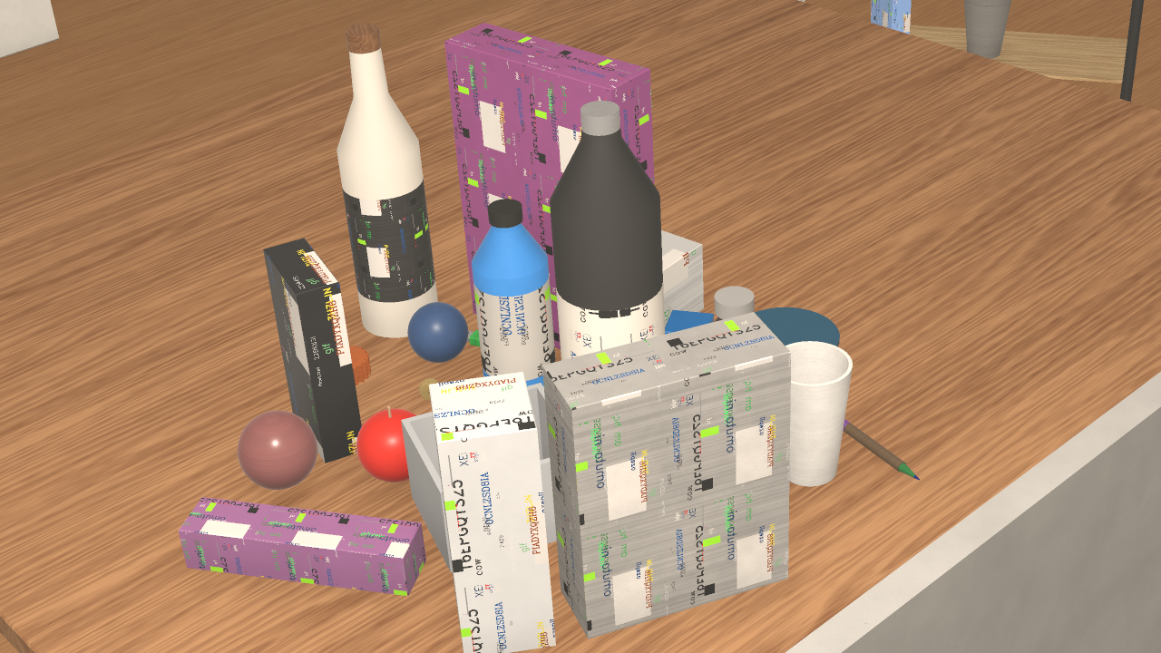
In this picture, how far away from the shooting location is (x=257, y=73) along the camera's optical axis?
12.837ft

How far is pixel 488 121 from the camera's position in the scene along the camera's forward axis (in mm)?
1483

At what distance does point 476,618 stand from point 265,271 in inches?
25.35

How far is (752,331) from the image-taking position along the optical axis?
1181mm

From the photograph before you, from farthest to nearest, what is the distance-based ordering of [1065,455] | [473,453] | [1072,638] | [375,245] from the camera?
1. [375,245]
2. [473,453]
3. [1072,638]
4. [1065,455]

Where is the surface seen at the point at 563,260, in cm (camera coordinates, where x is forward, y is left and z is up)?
(131.4, 1.3, 5.2)

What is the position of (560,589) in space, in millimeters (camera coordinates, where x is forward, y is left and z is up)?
(1268, 15, -201)

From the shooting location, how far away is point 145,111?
3.761m

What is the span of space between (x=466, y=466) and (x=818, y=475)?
0.361m

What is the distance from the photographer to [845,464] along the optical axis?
138.5 centimetres

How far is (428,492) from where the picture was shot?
1.302 m

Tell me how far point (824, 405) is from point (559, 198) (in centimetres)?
26.7

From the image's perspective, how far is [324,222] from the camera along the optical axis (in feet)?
5.923

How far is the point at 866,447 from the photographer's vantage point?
1.398 metres

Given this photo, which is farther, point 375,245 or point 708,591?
point 375,245

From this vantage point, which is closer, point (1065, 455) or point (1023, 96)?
point (1065, 455)

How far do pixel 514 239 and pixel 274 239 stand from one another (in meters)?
0.438
